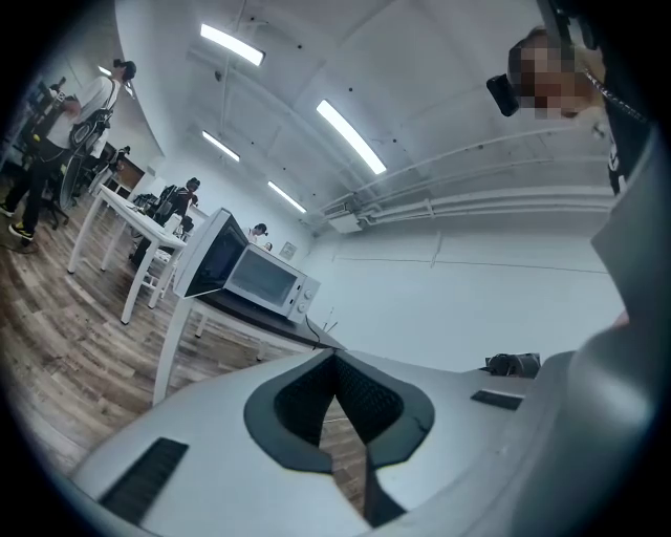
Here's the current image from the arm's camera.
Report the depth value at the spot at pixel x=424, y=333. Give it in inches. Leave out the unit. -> 69
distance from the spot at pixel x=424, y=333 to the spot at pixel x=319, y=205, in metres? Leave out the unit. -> 4.08
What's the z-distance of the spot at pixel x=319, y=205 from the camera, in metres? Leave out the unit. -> 4.41
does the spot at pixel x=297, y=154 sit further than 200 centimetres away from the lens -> yes
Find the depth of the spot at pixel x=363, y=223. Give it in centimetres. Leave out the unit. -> 360
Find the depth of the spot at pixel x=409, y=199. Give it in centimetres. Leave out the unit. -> 286
